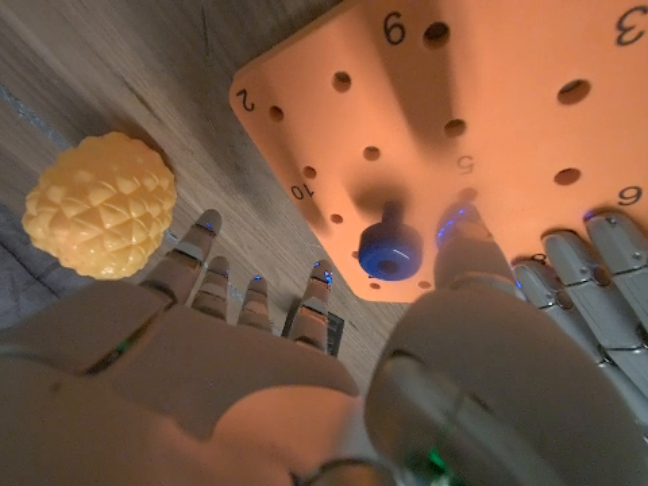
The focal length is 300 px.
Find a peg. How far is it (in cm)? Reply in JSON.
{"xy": [389, 250], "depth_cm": 14.9}
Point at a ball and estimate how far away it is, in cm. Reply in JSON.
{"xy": [103, 203], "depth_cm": 18.0}
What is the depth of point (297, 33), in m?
0.131
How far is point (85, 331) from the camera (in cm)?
6.1
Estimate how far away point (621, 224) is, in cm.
13.9
